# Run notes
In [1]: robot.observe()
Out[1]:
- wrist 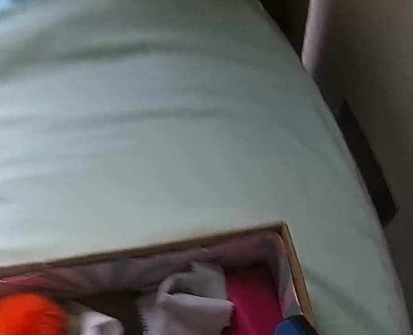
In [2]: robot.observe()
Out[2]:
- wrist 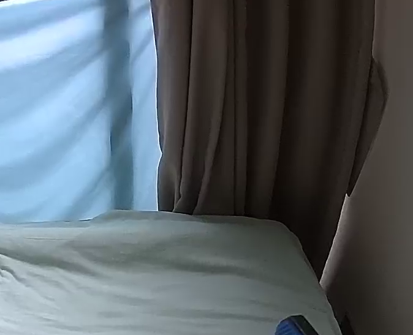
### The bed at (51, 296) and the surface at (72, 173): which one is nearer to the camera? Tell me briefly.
Closer: the bed at (51, 296)

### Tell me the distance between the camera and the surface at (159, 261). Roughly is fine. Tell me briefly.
84 centimeters or so.

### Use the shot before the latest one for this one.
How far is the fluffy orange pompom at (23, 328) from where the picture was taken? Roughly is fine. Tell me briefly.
Somewhere near 26 centimeters.

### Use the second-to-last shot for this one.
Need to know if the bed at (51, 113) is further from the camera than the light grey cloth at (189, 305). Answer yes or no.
Yes.

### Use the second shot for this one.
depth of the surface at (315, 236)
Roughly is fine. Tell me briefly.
I'd say 112 centimeters.

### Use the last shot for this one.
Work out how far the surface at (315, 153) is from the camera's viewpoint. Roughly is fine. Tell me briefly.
104 centimeters from the camera.

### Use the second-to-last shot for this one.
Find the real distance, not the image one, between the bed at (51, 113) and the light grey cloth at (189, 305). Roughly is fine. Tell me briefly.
approx 35 centimeters

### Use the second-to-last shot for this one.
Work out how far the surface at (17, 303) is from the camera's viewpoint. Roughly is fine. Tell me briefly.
Estimated at 27 centimeters.

